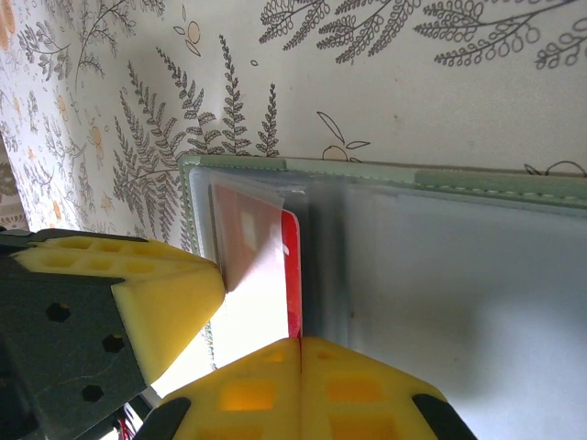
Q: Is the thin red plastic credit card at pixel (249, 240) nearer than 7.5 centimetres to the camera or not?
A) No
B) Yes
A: A)
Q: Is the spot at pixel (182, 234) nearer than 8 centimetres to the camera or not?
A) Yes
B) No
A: B)
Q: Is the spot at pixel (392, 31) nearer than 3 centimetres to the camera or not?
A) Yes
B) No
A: B)
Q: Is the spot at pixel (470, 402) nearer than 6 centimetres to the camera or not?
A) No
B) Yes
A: A)
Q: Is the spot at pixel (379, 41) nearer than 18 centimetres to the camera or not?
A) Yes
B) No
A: A)
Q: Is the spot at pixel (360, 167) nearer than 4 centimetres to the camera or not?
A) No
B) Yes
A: A)
